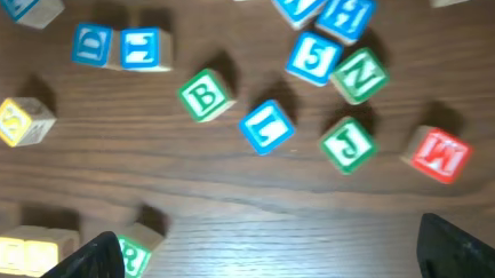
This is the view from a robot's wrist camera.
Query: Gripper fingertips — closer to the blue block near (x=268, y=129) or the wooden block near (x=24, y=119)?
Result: That's the blue block.
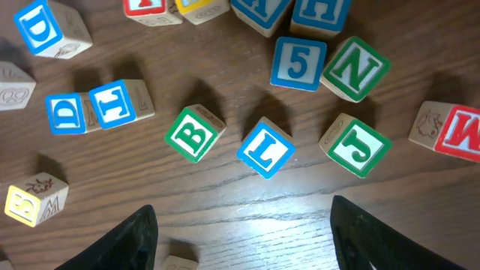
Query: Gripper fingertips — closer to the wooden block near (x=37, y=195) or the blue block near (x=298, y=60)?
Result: That's the blue block.
